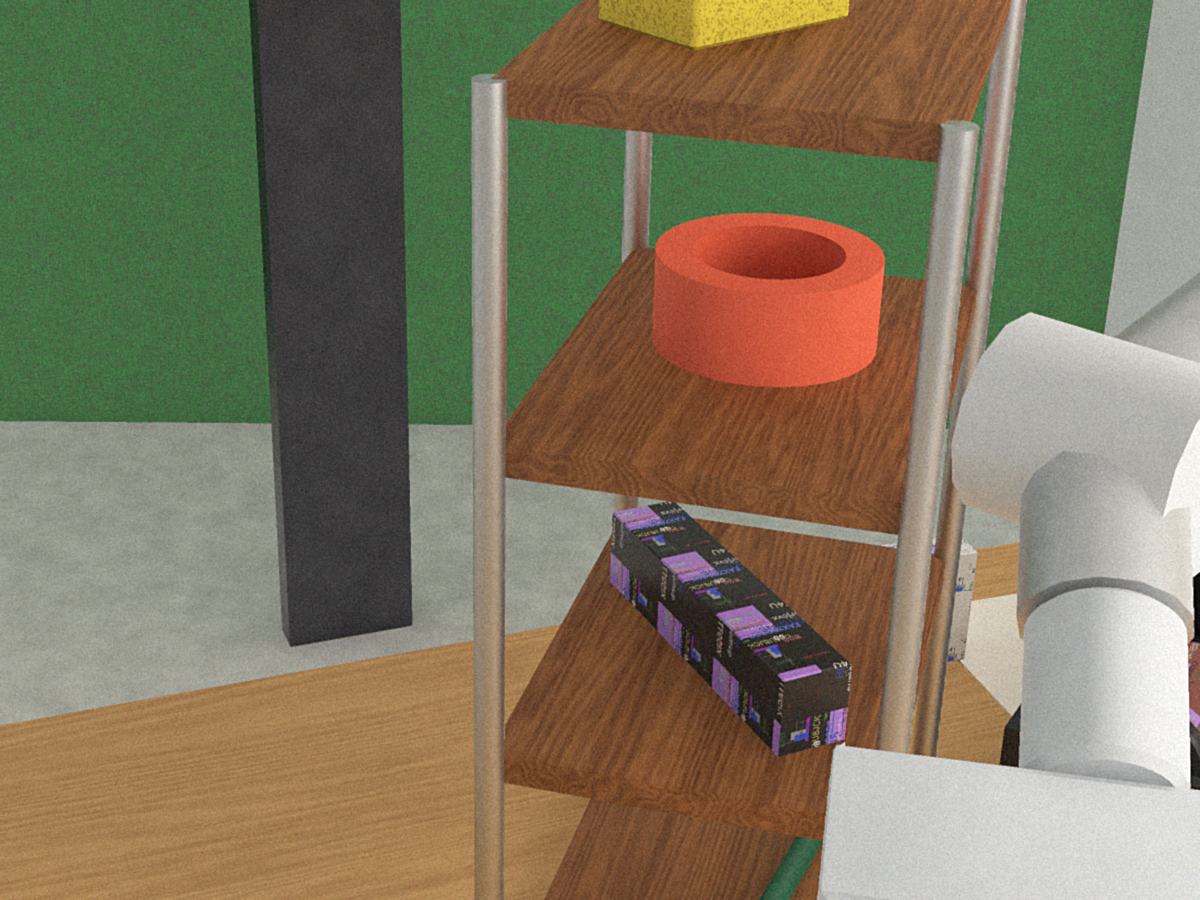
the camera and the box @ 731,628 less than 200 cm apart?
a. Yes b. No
a
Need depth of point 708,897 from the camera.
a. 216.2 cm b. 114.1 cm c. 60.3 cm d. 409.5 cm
b
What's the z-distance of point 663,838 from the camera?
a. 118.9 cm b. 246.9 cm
a
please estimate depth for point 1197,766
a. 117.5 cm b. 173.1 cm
a
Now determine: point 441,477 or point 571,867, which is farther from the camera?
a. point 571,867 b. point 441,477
b
